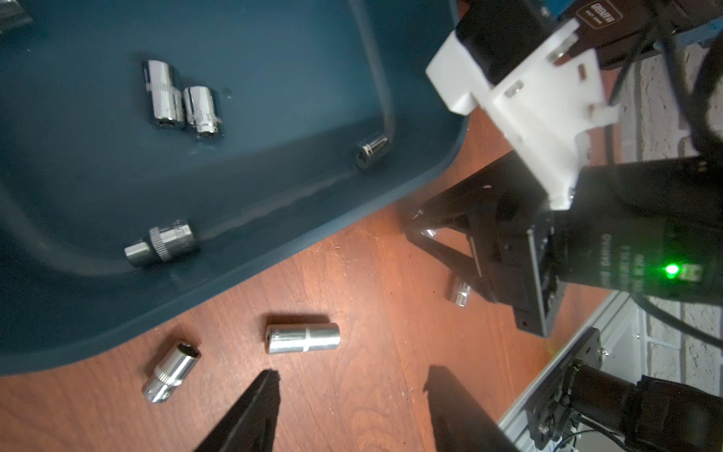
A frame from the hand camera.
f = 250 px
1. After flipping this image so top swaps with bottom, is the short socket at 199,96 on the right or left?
left
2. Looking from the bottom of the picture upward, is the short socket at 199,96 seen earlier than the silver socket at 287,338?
no
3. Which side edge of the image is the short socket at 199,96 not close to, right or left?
right
